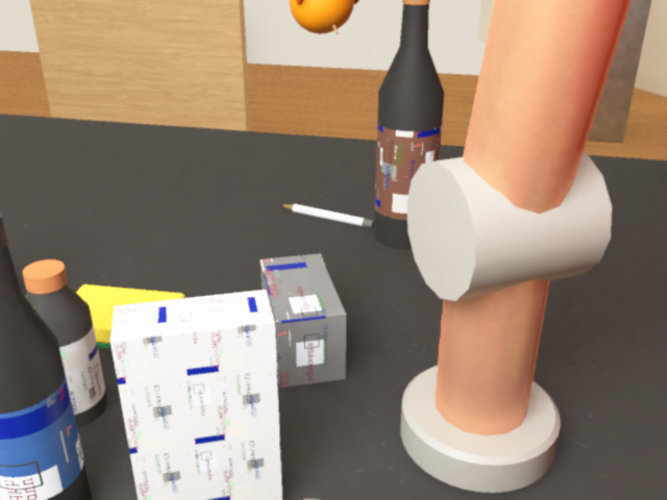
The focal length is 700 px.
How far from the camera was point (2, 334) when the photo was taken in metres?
0.41

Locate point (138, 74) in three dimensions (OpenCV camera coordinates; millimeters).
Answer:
(-573, -515, 2058)

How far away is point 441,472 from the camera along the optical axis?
52.1cm

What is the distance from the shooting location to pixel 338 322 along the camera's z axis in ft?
1.99

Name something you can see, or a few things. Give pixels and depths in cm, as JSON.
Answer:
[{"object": "pen", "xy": [330, 215], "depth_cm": 93.3}, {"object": "bottle", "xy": [405, 124], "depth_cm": 79.2}, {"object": "box", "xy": [305, 320], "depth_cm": 59.8}]

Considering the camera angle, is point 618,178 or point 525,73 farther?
point 618,178

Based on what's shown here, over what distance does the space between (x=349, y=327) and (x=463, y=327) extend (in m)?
0.23

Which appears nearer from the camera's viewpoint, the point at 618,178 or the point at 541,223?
the point at 541,223

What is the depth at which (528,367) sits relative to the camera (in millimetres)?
506

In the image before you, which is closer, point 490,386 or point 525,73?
point 525,73

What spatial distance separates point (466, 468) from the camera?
0.51m

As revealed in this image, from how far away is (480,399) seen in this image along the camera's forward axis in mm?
509

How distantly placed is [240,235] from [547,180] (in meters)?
0.54

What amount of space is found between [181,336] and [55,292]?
0.17 m

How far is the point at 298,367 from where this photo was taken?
619mm

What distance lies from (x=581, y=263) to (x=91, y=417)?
0.41 meters

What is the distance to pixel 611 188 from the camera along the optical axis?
1041 mm

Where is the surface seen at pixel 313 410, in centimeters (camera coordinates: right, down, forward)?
(-1.7, 13.7, 59.9)
